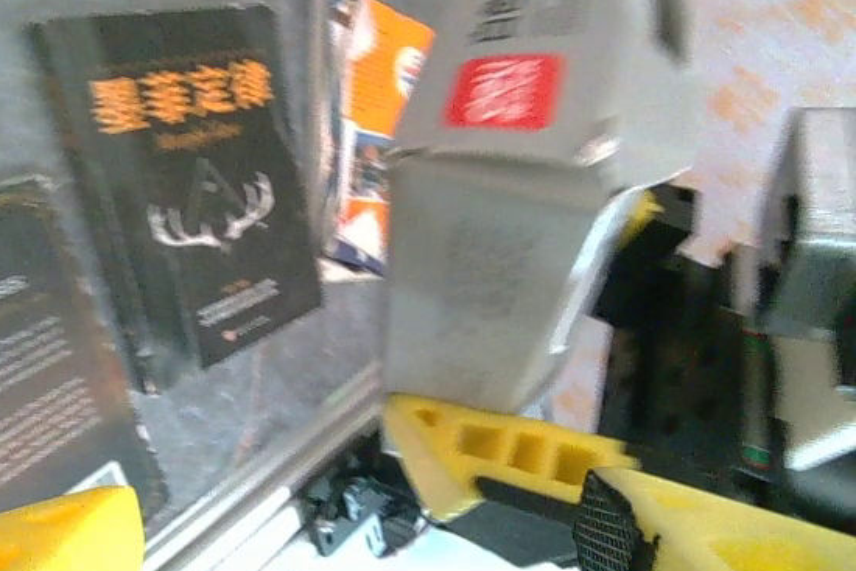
What move in the gripper's own frame would carry the fingertips to the box at pixel (514, 176)? Reply in plain English. My fingers reach the box at pixel (514, 176) once I move 2.2 cm to the right, 4.6 cm up and 1.7 cm forward.
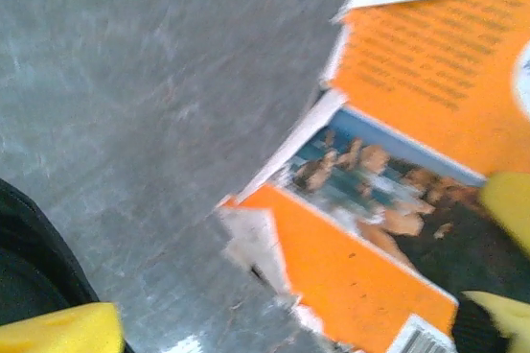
What move in the gripper's own frame would carry the fingertips to the book at pixel (430, 105)? Reply in plain English. My fingers reach the book at pixel (430, 105) once I move 6.6 cm to the right, 2.5 cm up and 10.0 cm forward.
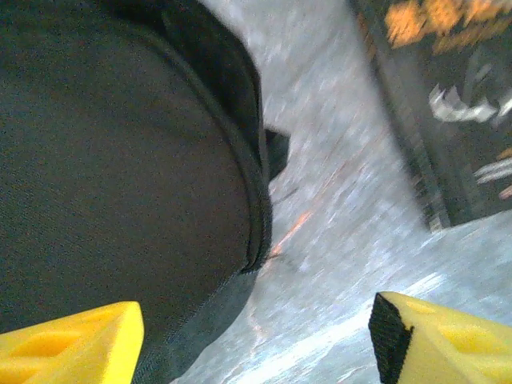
What move in the gripper's own frame would carry the fingertips to the bag at pixel (120, 160)? Reply in plain English. My fingers reach the bag at pixel (120, 160) once I move 6.5 cm to the left, 2.1 cm up and 7.2 cm forward.
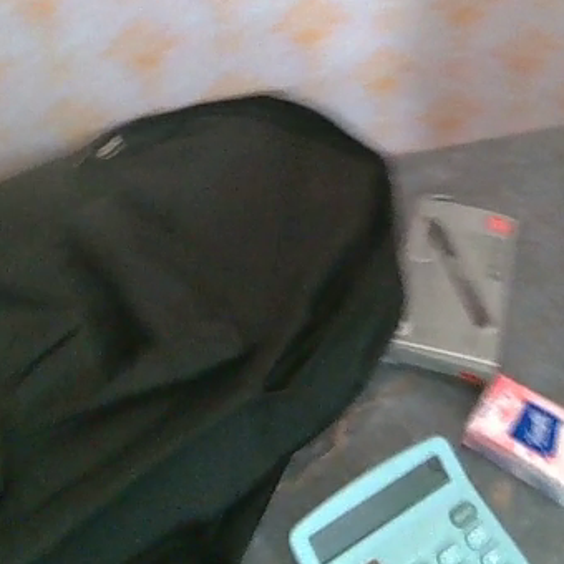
What move in the gripper's own frame would carry the fingertips to the pale teal plastic calculator? Reply in plain English. My fingers reach the pale teal plastic calculator once I move 7.6 cm to the right, 27.8 cm down and 19.7 cm forward.
